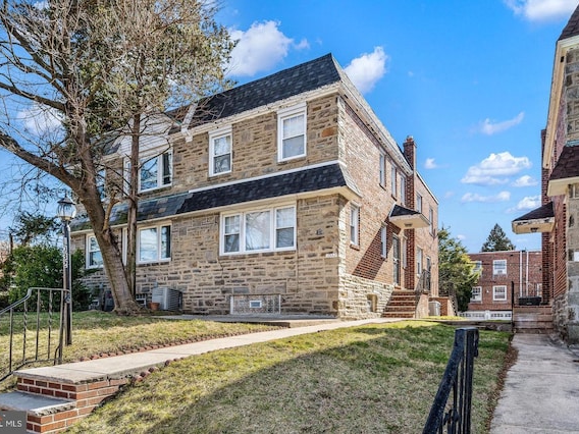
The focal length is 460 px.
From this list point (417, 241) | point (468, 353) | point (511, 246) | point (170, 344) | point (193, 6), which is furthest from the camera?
point (511, 246)

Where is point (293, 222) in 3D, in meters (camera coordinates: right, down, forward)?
(0.10, 0.16, 13.24)

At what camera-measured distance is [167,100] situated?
12800mm

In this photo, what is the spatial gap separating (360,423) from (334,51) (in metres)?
12.3

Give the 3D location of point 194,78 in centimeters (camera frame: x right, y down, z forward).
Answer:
(-270, -392, 1301)

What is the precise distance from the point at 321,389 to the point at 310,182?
26.8ft

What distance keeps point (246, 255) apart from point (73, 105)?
6204 mm

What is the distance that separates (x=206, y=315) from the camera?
1404 centimetres

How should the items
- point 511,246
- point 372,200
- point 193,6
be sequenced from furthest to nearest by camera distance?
point 511,246 → point 372,200 → point 193,6

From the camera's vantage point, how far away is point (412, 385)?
541cm

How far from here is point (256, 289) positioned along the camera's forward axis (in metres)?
13.4

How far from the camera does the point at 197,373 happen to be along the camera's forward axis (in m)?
5.38

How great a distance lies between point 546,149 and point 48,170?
16.0 m

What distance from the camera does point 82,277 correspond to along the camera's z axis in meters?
17.8

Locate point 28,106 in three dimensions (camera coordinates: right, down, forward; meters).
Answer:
(-6.22, -2.63, 10.85)

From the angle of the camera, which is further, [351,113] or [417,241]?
[417,241]

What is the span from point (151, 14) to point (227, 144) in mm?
5020

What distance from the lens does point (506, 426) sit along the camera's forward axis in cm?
418

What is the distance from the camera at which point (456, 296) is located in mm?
34007

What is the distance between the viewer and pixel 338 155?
41.7 ft

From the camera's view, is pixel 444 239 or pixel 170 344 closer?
pixel 170 344

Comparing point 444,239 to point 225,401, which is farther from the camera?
point 444,239

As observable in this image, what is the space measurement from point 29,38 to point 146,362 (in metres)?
8.47
